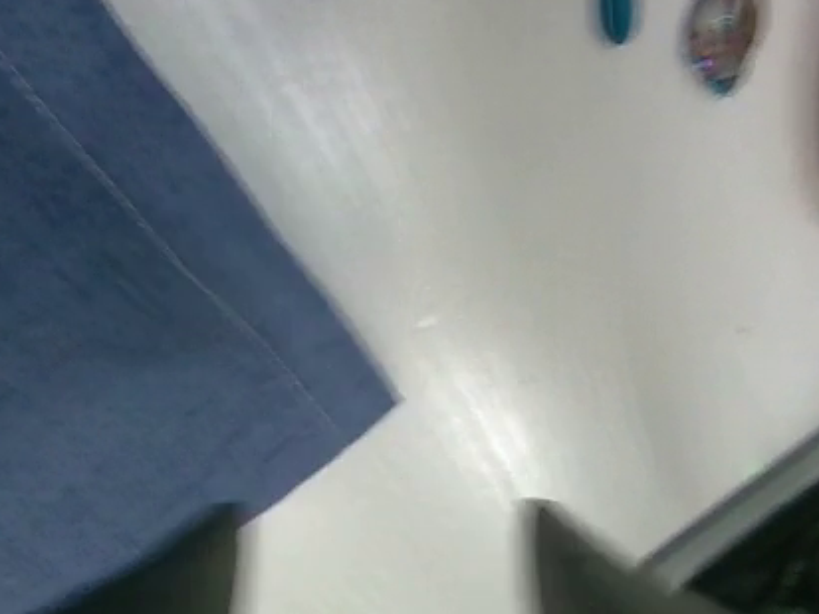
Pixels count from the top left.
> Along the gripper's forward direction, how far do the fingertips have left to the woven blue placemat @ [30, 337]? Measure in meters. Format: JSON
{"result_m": 0.034}
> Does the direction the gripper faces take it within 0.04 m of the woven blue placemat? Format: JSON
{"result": false}
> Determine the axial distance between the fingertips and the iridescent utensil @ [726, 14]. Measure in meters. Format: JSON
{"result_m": 0.125}
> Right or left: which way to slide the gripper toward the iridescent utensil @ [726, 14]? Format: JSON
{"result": "right"}
